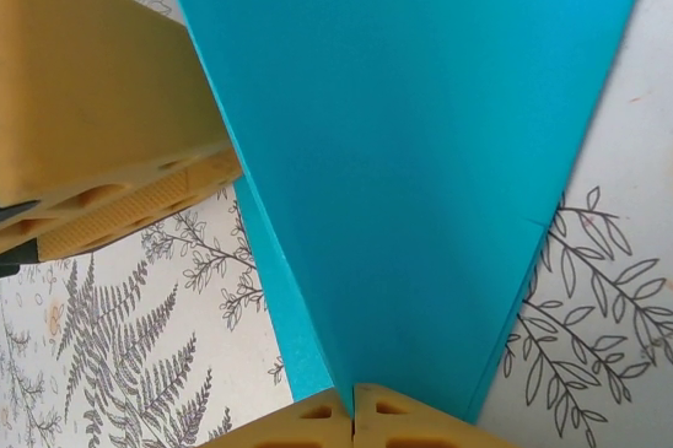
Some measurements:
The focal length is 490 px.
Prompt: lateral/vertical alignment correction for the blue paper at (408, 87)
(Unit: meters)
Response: right 0.010; up 0.057

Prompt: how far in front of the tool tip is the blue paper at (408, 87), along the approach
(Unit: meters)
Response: 0.020

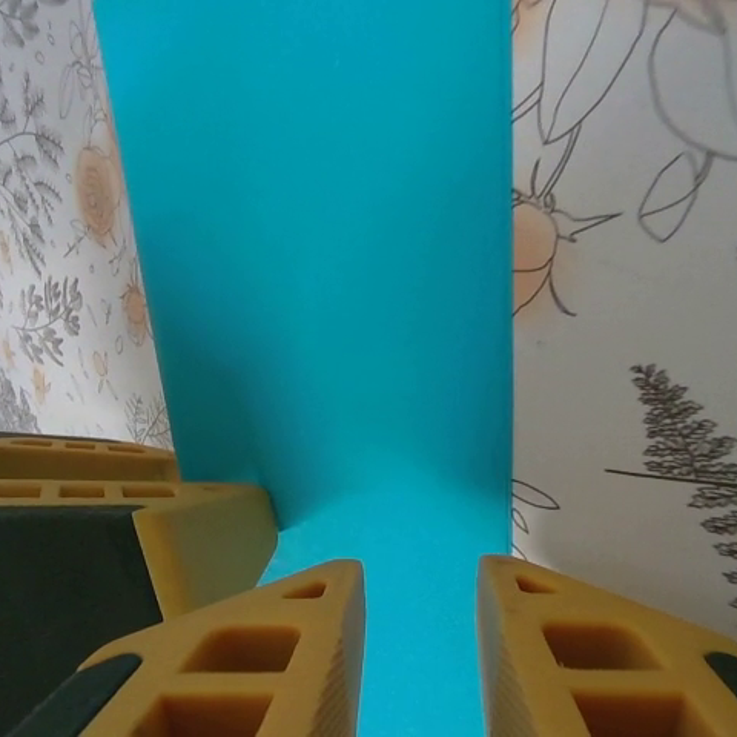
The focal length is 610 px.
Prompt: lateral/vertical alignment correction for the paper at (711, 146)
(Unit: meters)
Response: right 0.032; up 0.064

